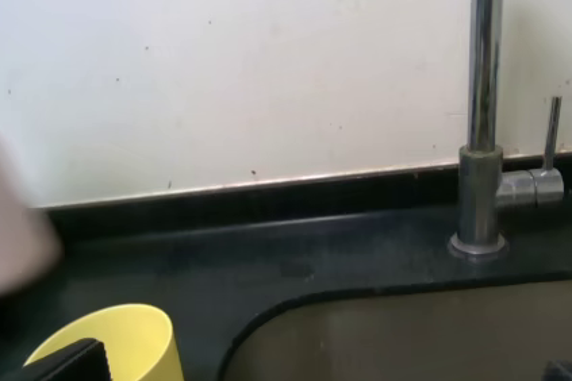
For the tap to be kept by the crop, which half of the frame should be trimmed off, left or right?
Left.
Which side of centre, right or left, is the only one the tap is present in?
Right.
